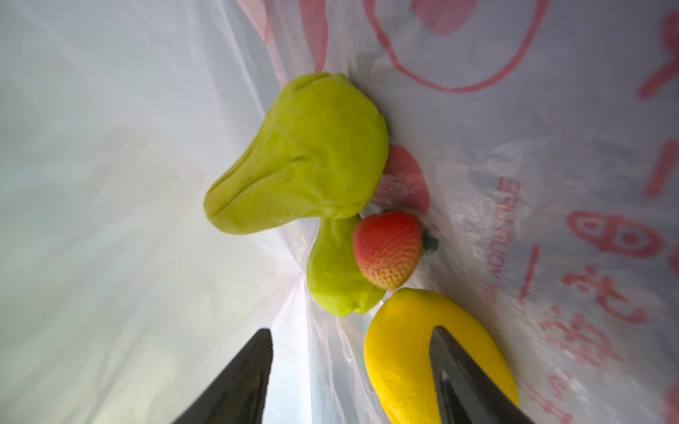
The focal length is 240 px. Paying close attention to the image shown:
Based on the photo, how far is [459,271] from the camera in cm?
11.6

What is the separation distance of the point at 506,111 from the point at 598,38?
2.1 centimetres

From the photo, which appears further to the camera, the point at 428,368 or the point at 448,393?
the point at 428,368

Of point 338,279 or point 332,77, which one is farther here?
point 338,279

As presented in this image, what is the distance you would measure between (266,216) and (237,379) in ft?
0.193

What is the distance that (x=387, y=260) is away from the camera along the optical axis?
0.119 metres

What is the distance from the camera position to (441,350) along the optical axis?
0.082 meters

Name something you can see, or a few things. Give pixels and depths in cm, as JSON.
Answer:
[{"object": "strawberry", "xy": [387, 249], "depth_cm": 12.0}, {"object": "yellow lemon", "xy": [400, 359], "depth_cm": 10.5}]

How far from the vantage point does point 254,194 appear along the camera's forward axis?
105 millimetres

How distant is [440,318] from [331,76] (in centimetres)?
11.2

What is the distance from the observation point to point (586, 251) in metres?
0.064

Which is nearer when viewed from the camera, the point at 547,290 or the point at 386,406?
the point at 547,290

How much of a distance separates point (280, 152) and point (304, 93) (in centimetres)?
2.4

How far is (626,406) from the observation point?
73 millimetres

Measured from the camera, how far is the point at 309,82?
0.331 feet

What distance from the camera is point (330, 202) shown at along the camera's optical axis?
0.103m

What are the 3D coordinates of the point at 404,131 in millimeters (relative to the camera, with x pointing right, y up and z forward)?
(25, 30, 103)

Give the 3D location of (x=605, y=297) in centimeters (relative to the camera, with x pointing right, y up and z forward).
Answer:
(7.0, -2.3, 6.4)
